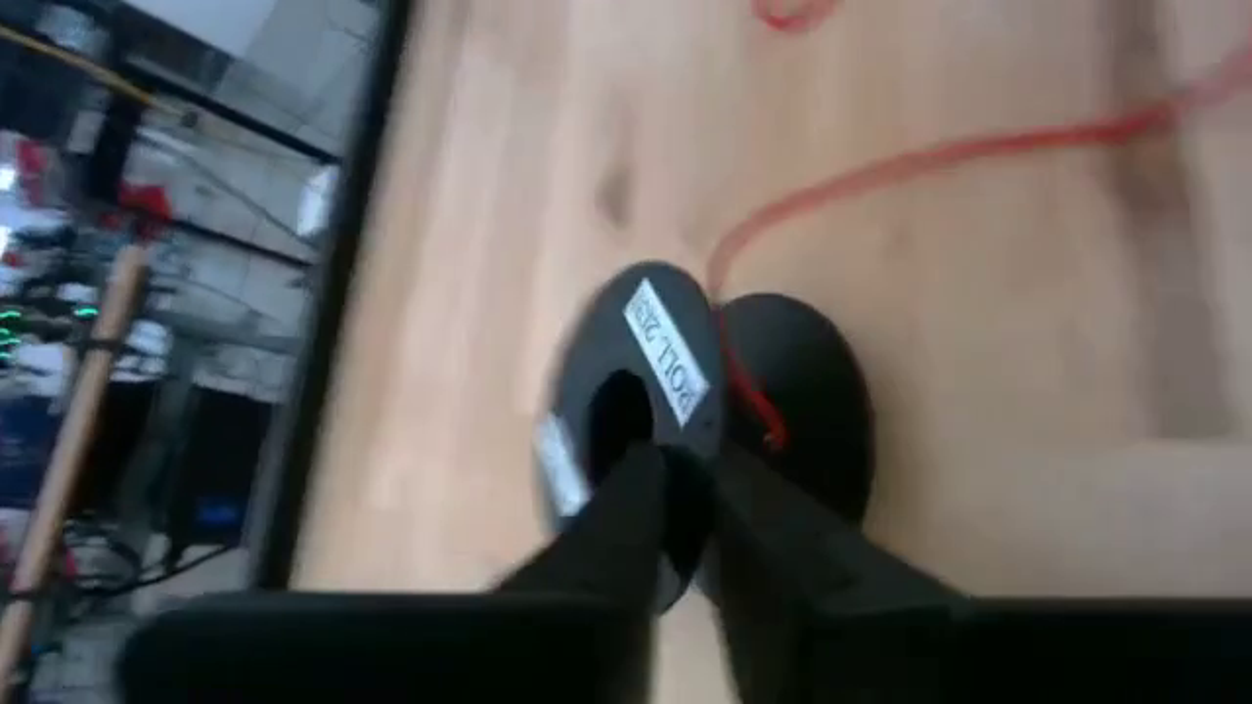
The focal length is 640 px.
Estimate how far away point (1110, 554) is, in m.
0.09
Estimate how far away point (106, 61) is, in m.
1.97
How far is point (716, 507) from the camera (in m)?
0.09
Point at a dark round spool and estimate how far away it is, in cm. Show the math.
Pixel: (615, 411)
Endpoints: (553, 397), (864, 389)
Span in the image = √((864 − 553)² + (397 − 389)²) = 311 px
Real span ≈ 6.2 cm
Distance = focal length × real span / span in the image = 640 × 6.2 / 311 = 12.8 cm
